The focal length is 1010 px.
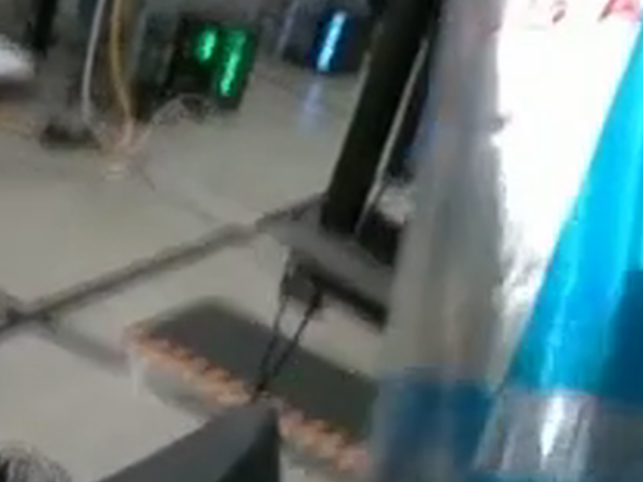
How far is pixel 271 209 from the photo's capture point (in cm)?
420.6

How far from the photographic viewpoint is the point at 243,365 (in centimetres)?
293.5

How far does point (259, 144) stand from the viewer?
499.4cm

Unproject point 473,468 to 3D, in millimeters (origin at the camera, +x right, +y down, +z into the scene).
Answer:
(14, 21, 90)

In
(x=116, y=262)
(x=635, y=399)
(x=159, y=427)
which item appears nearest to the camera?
(x=635, y=399)

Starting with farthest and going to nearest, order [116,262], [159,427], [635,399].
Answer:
[116,262]
[159,427]
[635,399]

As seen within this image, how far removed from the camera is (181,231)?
3.709m

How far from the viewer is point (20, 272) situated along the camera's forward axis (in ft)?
10.097

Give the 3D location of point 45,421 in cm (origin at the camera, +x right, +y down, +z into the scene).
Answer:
(-63.4, 42.5, 243.8)

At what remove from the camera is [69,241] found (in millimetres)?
3382

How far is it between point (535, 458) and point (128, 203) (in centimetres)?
379.1

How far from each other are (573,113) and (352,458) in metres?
2.631

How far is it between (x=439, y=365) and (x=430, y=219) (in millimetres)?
15

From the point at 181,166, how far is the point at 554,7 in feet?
14.139

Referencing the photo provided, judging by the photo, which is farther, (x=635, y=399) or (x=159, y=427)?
(x=159, y=427)

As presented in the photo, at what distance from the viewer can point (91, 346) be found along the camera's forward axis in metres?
2.795

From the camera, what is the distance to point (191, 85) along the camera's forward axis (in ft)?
16.268

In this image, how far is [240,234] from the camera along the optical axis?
151.77 inches

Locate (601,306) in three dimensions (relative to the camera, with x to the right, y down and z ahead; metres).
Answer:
(0.025, 0.006, 0.087)

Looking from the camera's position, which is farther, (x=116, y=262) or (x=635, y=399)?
(x=116, y=262)

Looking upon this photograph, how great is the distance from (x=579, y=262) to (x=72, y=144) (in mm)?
4234

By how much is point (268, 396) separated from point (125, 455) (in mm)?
551

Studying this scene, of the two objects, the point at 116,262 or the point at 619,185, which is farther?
the point at 116,262
